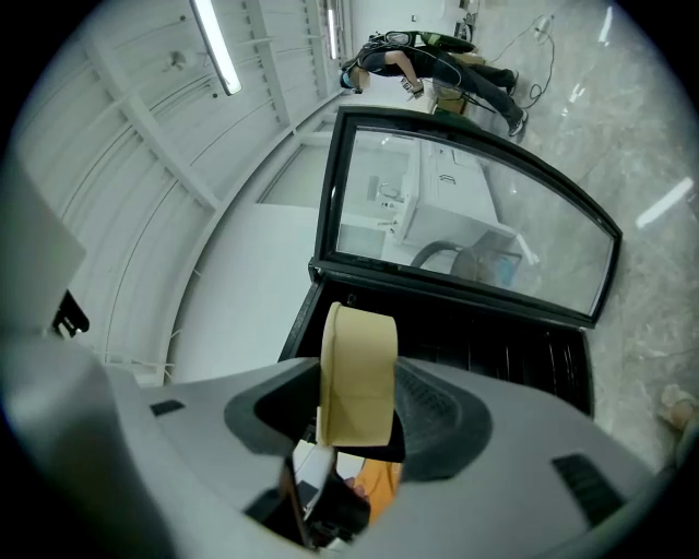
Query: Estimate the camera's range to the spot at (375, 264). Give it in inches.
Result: about 14.2 inches
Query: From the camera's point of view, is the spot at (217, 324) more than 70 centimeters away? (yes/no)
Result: yes
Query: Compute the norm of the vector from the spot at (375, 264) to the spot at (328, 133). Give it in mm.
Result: about 3052 millimeters
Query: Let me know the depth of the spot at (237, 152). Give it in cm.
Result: about 154.8 centimeters
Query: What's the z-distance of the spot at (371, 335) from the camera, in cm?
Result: about 11.3 centimeters
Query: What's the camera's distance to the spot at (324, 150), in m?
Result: about 2.295 meters
